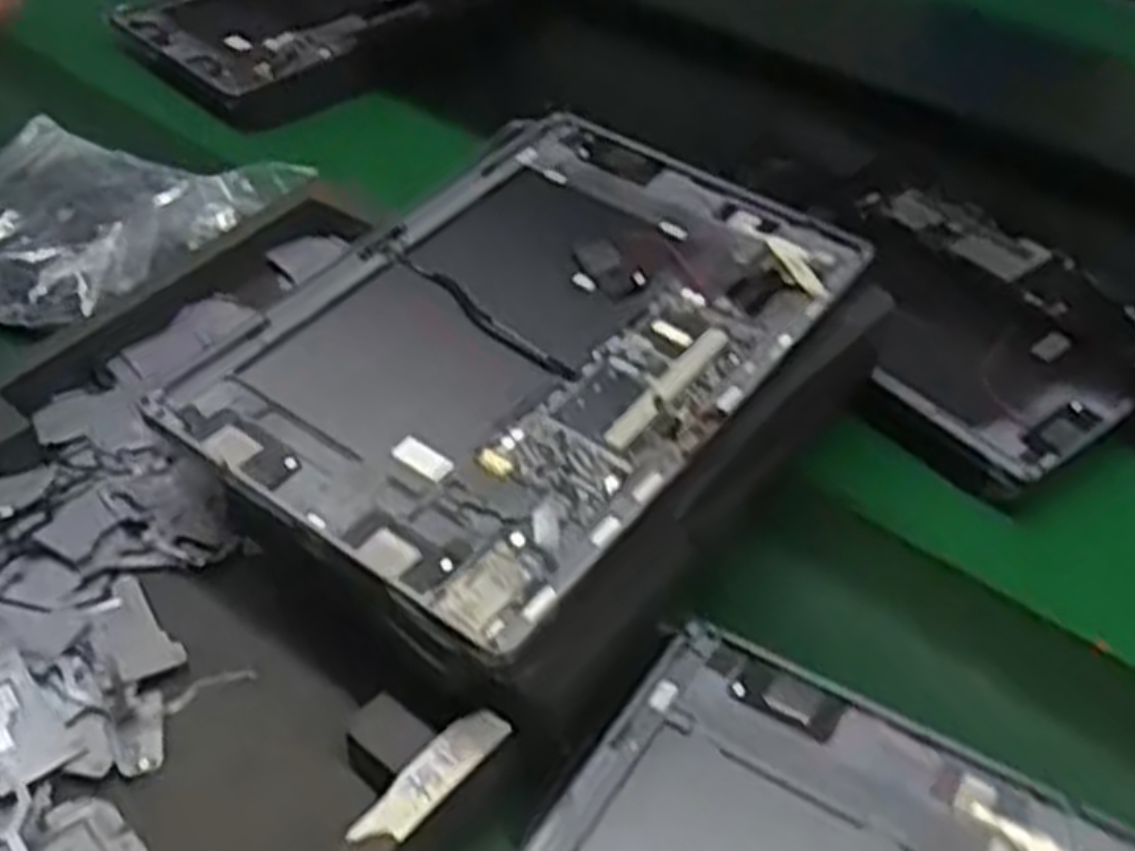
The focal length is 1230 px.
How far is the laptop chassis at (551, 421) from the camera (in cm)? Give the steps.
Endpoints: (146, 412), (871, 250)
Actual size ≈ 29.1 cm
Apparent size = sqrt((871 - 146)^2 + (412 - 250)^2) = 743 px
Depth = focal length * actual size / apparent size = 1230 * 29.1 / 743 = 48.2 cm
